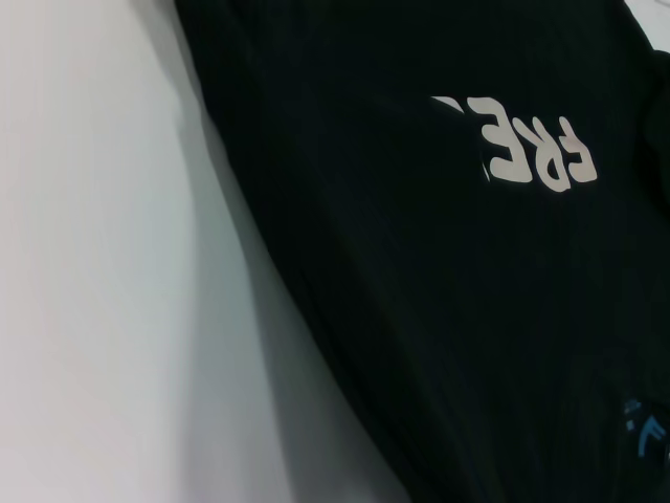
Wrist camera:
Estimate the camera's range to the point at (414, 247).
10.9 inches

Estimate the camera's range to the point at (238, 300).
8.5 inches

Estimate the camera's range to the point at (578, 60).
18.1 inches

Estimate the camera's range to the point at (289, 193).
9.1 inches

Estimate the camera's range to the point at (282, 204).
9.1 inches

Estimate the camera's range to the point at (105, 294).
7.5 inches

depth of the point at (56, 326)
7.0 inches

